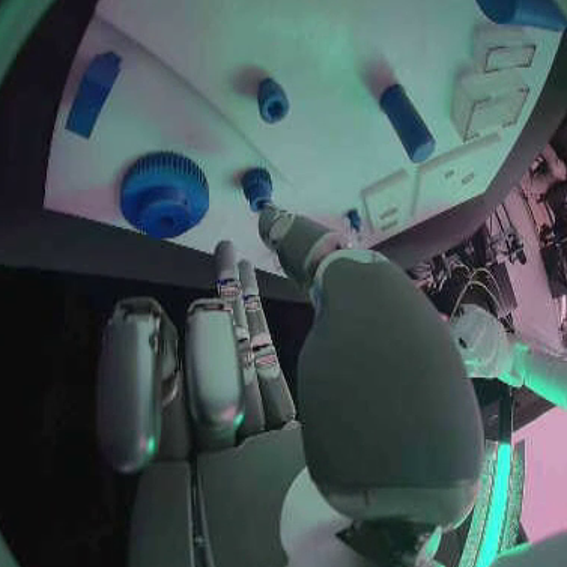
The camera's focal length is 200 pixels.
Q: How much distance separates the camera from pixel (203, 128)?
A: 10.0 centimeters
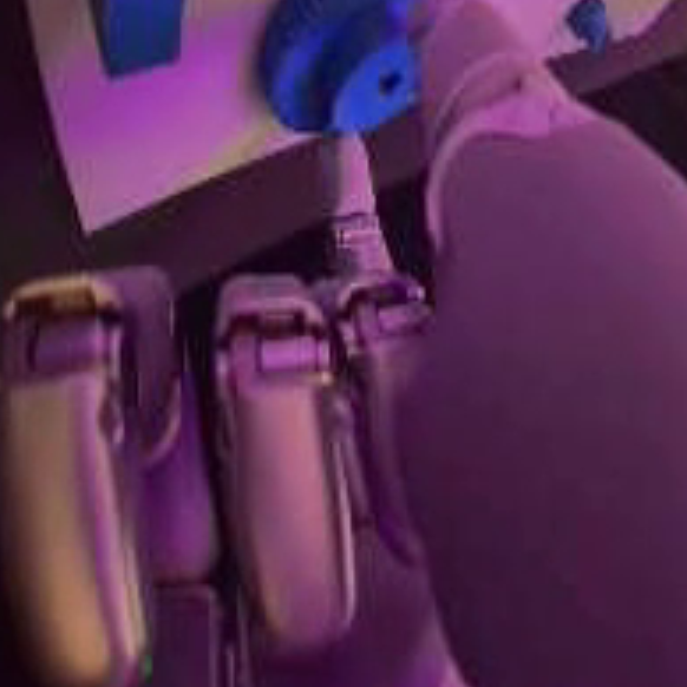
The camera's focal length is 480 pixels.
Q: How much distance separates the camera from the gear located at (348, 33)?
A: 10.6 centimeters
